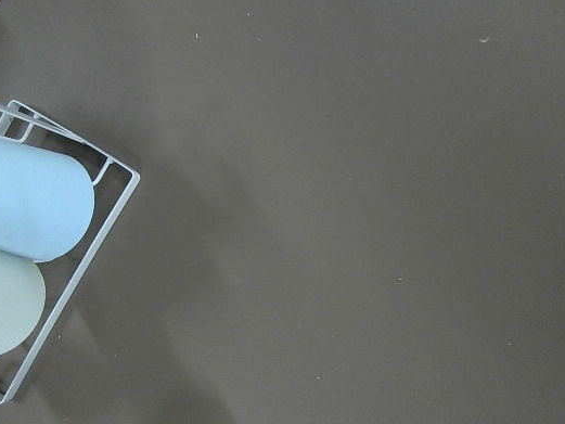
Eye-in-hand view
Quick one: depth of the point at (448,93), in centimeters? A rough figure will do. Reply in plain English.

Somewhere near 41 centimetres.

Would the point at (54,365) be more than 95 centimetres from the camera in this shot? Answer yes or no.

no

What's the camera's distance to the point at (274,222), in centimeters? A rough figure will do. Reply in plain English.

Close to 41 centimetres.

